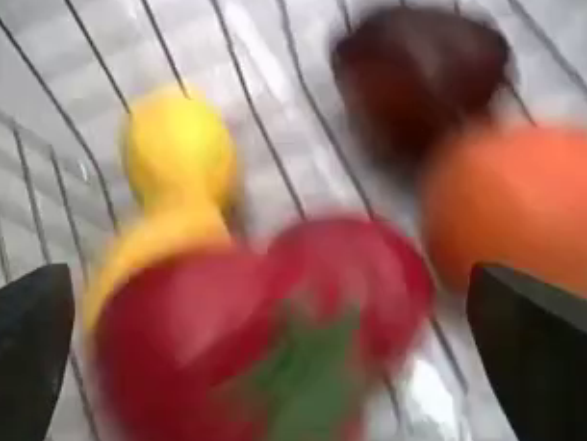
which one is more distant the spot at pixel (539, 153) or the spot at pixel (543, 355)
The spot at pixel (539, 153)

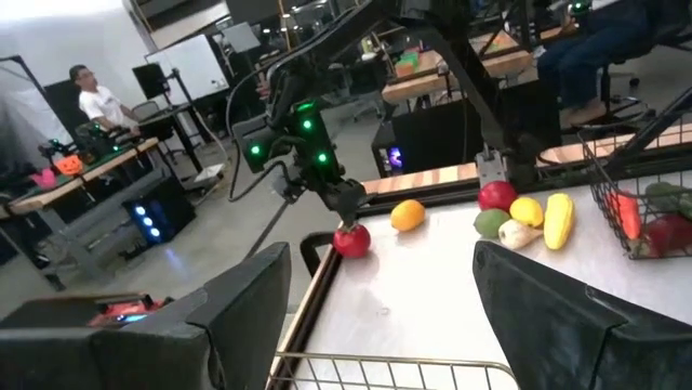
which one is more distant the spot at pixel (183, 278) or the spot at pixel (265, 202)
The spot at pixel (265, 202)

